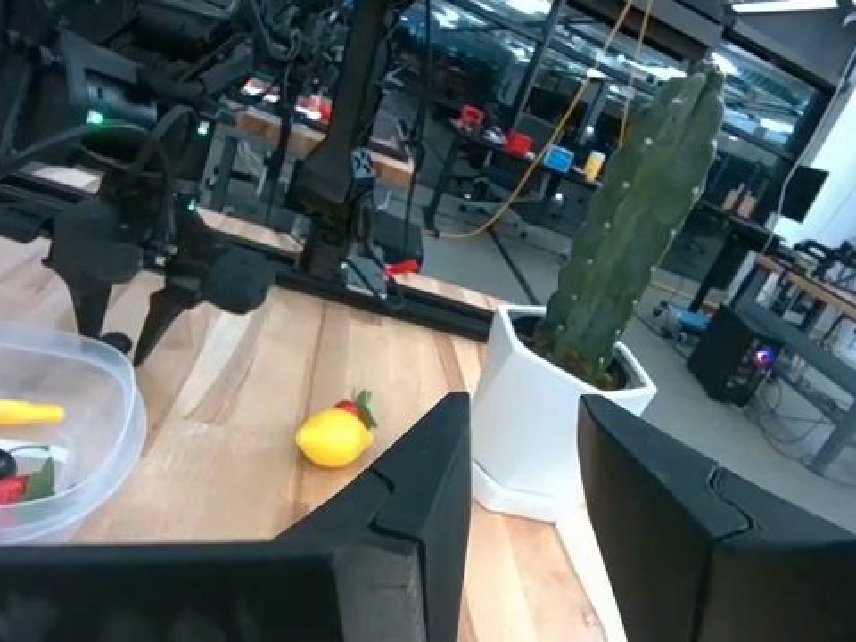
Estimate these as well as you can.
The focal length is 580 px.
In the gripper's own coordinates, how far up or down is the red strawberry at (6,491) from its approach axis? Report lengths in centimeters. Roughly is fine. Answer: 13cm down
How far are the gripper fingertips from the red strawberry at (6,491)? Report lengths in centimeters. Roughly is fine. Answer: About 32cm
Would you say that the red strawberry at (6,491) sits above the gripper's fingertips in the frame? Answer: No
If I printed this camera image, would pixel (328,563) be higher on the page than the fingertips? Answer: No
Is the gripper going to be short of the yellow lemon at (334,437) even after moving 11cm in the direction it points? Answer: Yes
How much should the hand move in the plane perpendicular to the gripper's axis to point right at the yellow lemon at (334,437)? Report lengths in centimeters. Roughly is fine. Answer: 12cm to the left; 18cm down
